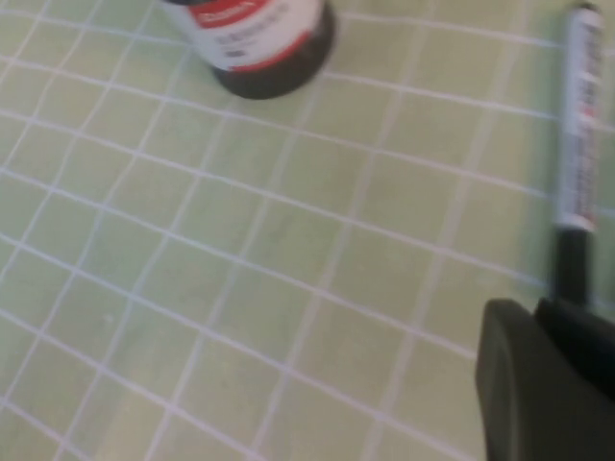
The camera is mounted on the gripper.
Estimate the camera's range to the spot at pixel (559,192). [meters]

approximately 0.263 m

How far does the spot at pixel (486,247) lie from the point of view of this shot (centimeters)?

approximately 26.8 cm

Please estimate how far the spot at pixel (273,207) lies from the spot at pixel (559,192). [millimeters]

approximately 140 mm

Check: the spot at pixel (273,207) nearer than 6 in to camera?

no

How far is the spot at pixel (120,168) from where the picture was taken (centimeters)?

approximately 35.9 cm

